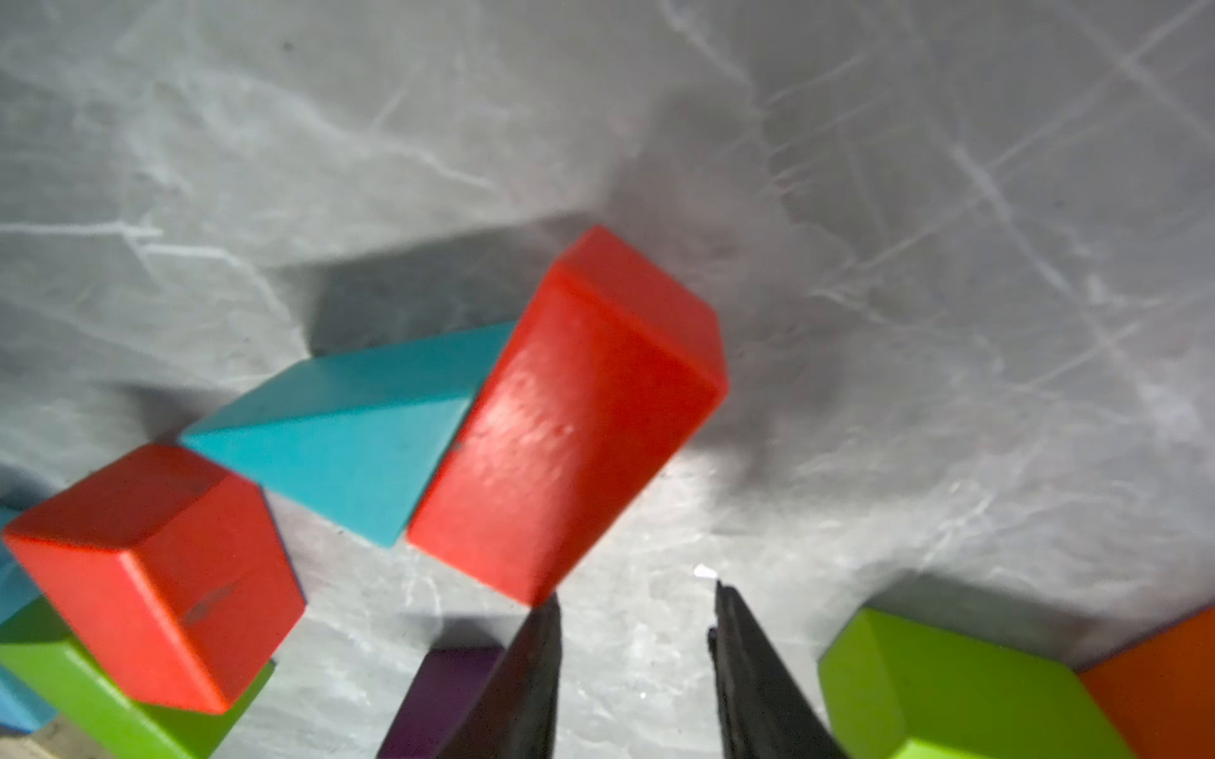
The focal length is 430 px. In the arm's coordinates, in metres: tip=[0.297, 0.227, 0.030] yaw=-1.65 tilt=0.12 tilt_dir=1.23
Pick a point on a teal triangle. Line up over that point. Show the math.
Teal triangle: pixel (339, 436)
Where the gripper would land: (629, 538)
Offset right in the picture: about -0.044 m
Offset up in the picture: about 0.049 m
Picture right, in the arm's axes = (cos(yaw), sin(yaw)) = (cos(-1.65), sin(-1.65)) = (-0.079, -0.997)
Picture up, in the arm's axes = (-sin(yaw), cos(yaw)) = (0.997, -0.079)
Move = offset right * picture right + offset up * picture up = -0.044 * (-0.079, -0.997) + 0.049 * (0.997, -0.079) = (0.052, 0.040) m
New position = tip + move = (0.297, 0.227) + (0.052, 0.040) = (0.349, 0.267) m
Length of the move = sqrt(0.052^2 + 0.040^2) = 0.066 m
Lined up before the move (within 0.02 m)? 0.066 >= 0.02, so no
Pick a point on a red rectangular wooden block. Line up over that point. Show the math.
Red rectangular wooden block: pixel (149, 551)
Where the gripper would land: (629, 538)
Offset right in the picture: about -0.105 m
Offset up in the picture: about 0.012 m, after correcting for the viewing angle (in raw pixels, the point is below the landing spot)
Picture right, in the arm's axes = (cos(yaw), sin(yaw)) = (cos(-1.65), sin(-1.65)) = (-0.079, -0.997)
Picture up, in the arm's axes = (-sin(yaw), cos(yaw)) = (0.997, -0.079)
Move = offset right * picture right + offset up * picture up = -0.105 * (-0.079, -0.997) + 0.012 * (0.997, -0.079) = (0.020, 0.104) m
New position = tip + move = (0.297, 0.227) + (0.020, 0.104) = (0.317, 0.331) m
Length of the move = sqrt(0.020^2 + 0.104^2) = 0.106 m
Lined up before the move (within 0.02 m)? 0.106 >= 0.02, so no
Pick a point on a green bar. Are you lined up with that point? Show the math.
Green bar: pixel (141, 731)
Where the gripper would land: (629, 538)
Offset right in the picture: about -0.142 m
Offset up in the picture: about -0.057 m
Picture right, in the arm's axes = (cos(yaw), sin(yaw)) = (cos(-1.65), sin(-1.65)) = (-0.079, -0.997)
Picture up, in the arm's axes = (-sin(yaw), cos(yaw)) = (0.997, -0.079)
Move = offset right * picture right + offset up * picture up = -0.142 * (-0.079, -0.997) + (-0.057) * (0.997, -0.079) = (-0.046, 0.146) m
New position = tip + move = (0.297, 0.227) + (-0.046, 0.146) = (0.251, 0.373) m
Length of the move = sqrt((-0.046)^2 + 0.146^2) = 0.153 m
Lined up (within 0.02 m)? 0.153 >= 0.02, so no
